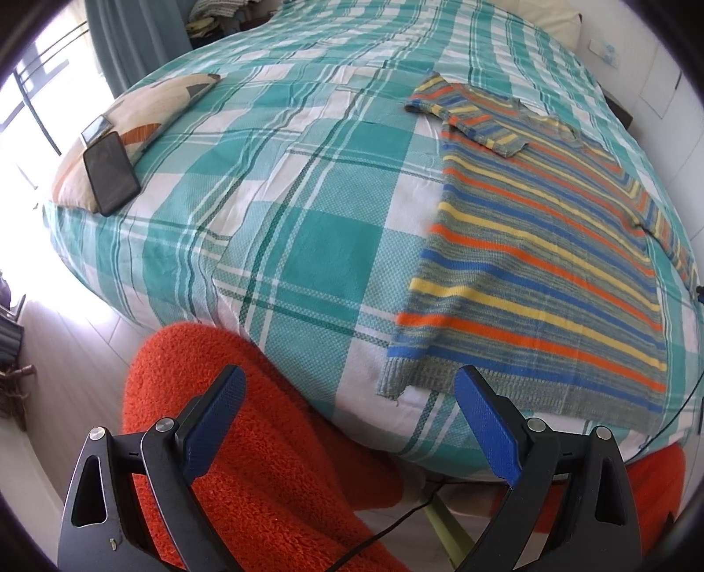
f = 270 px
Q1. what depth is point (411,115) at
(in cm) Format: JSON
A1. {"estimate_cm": 30.7}

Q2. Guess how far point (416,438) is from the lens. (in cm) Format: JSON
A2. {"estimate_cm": 20.1}

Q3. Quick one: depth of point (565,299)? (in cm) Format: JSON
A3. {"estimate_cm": 18.7}

